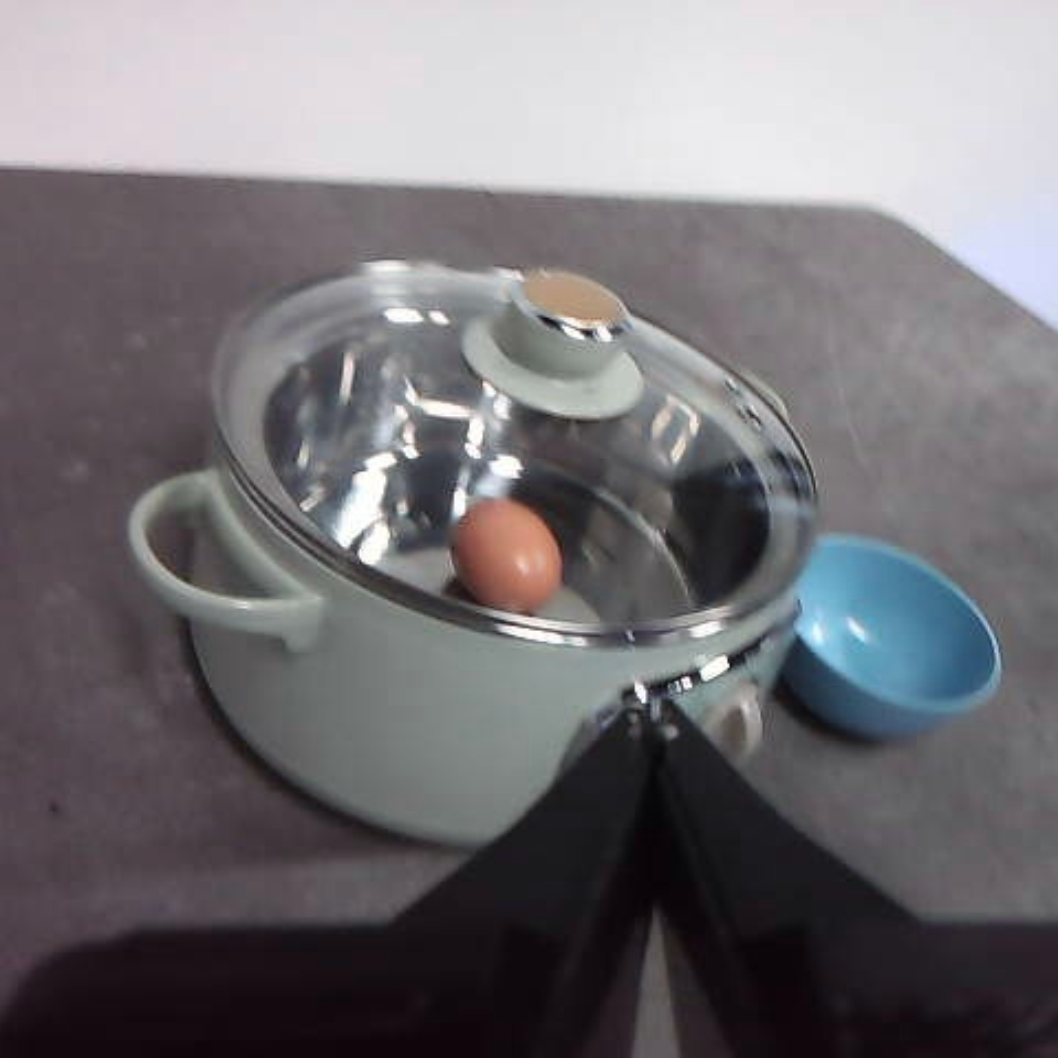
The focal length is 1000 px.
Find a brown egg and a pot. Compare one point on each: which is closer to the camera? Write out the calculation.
Brown egg: pixel (505, 554), depth ≈ 41.3 cm
Pot: pixel (439, 664), depth ≈ 31.4 cm
Compare the depths: 31.4 < 41.3
Closer to the camera: pot
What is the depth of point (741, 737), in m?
0.366
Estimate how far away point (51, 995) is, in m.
0.053
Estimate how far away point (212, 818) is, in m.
0.375
